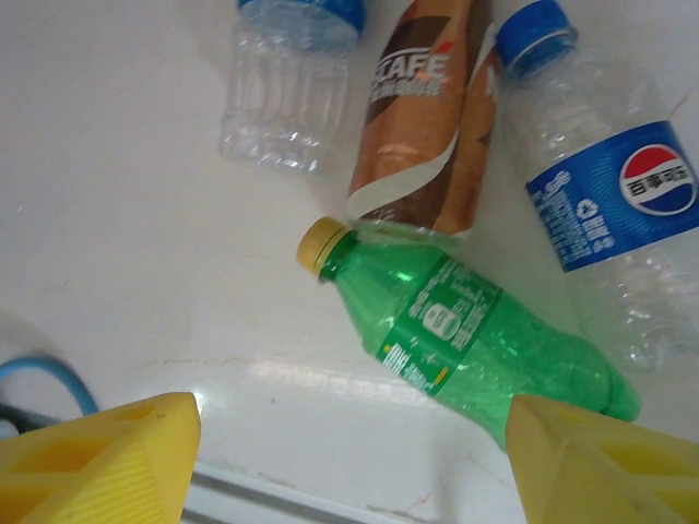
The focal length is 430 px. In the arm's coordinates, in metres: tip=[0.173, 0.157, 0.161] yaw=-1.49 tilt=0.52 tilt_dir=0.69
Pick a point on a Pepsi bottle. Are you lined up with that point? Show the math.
Pepsi bottle: pixel (612, 186)
Where the gripper would land: (420, 334)
Offset right in the image ≈ 0.070 m
Offset up in the image ≈ 0.059 m
Image right, in the arm's axes = (cos(yaw), sin(yaw)) = (cos(-1.49), sin(-1.49)) = (0.081, -0.997)
Image up, in the arm's axes = (-sin(yaw), cos(yaw)) = (0.997, 0.081)
Move = offset right · image right + offset up · image up = 0.070 · (0.081, -0.997) + 0.059 · (0.997, 0.081) = (0.064, -0.065) m
New position = tip + move = (0.173, 0.157) + (0.064, -0.065) = (0.237, 0.092) m
Length of the move = √(0.064² + (-0.065)²) = 0.091 m
Lined up (within 0.02 m)? 0.091 ≥ 0.02, so no
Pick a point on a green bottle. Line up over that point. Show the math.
Green bottle: pixel (481, 340)
Where the gripper would land: (420, 334)
Offset right in the image ≈ 0.025 m
Offset up in the image ≈ -0.002 m
Image right, in the arm's axes = (cos(yaw), sin(yaw)) = (cos(-1.49), sin(-1.49)) = (0.081, -0.997)
Image up, in the arm's axes = (-sin(yaw), cos(yaw)) = (0.997, 0.081)
Move = offset right · image right + offset up · image up = 0.025 · (0.081, -0.997) + (-0.002) · (0.997, 0.081) = (0.000, -0.025) m
New position = tip + move = (0.173, 0.157) + (0.000, -0.025) = (0.173, 0.132) m
Length of the move = √(0.000² + (-0.025)²) = 0.025 m
Already lined up (within 0.02 m)? 0.025 ≥ 0.02, so no
